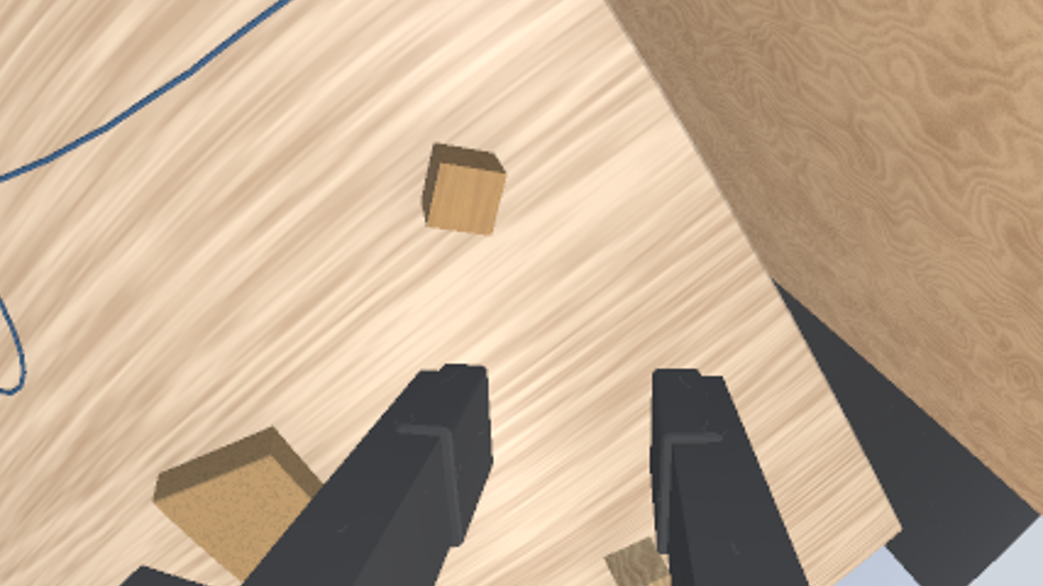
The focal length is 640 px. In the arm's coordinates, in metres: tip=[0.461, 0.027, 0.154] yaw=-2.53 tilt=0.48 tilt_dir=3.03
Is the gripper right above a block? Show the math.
Block: pixel (462, 189)
Spot straight below the gripper: (462, 180)
Gap right in the image: about 0.000 m
Gap up in the image: about -0.004 m
Image right, in the arm's axes = (cos(yaw), sin(yaw)) = (cos(-2.53), sin(-2.53)) = (-0.819, -0.574)
Image up, in the arm's axes = (-sin(yaw), cos(yaw)) = (0.574, -0.819)
Move = gap right * image right + gap up * image up = 0.000 * (-0.819, -0.574) + (-0.004) * (0.574, -0.819) = (-0.002, 0.003) m
Goal = tip + move = (0.461, 0.027) + (-0.002, 0.003) = (0.459, 0.030) m
Length of the move = sqrt((-0.002)^2 + 0.003^2) = 0.004 m
Lined up (within 0.02 m)? 0.004 < 0.02, so yes
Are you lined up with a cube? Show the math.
Cube: pixel (641, 575)
Spot straight below the gripper: (462, 180)
Gap right in the image: about 0.083 m
Gap up in the image: about -0.308 m
Image right, in the arm's axes = (cos(yaw), sin(yaw)) = (cos(-2.53), sin(-2.53)) = (-0.819, -0.574)
Image up, in the arm's axes = (-sin(yaw), cos(yaw)) = (0.574, -0.819)
Move = gap right * image right + gap up * image up = 0.083 * (-0.819, -0.574) + (-0.308) * (0.574, -0.819) = (-0.245, 0.205) m
Goal = tip + move = (0.461, 0.027) + (-0.245, 0.205) = (0.216, 0.232) m
Length of the move = sqrt((-0.245)^2 + 0.205^2) = 0.319 m
Lined up (within 0.02 m)? 0.319 >= 0.02, so no
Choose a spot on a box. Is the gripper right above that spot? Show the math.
Box: pixel (238, 499)
Spot straight below the gripper: (462, 180)
Gap right in the image: about -0.142 m
Gap up in the image: about -0.156 m
Image right, in the arm's axes = (cos(yaw), sin(yaw)) = (cos(-2.53), sin(-2.53)) = (-0.819, -0.574)
Image up, in the arm's axes = (-sin(yaw), cos(yaw)) = (0.574, -0.819)
Move = gap right * image right + gap up * image up = -0.142 * (-0.819, -0.574) + (-0.156) * (0.574, -0.819) = (0.027, 0.209) m
Goal = tip + move = (0.461, 0.027) + (0.027, 0.209) = (0.488, 0.236) m
Length of the move = sqrt(0.027^2 + 0.209^2) = 0.211 m
Lined up (within 0.02 m)? 0.211 >= 0.02, so no
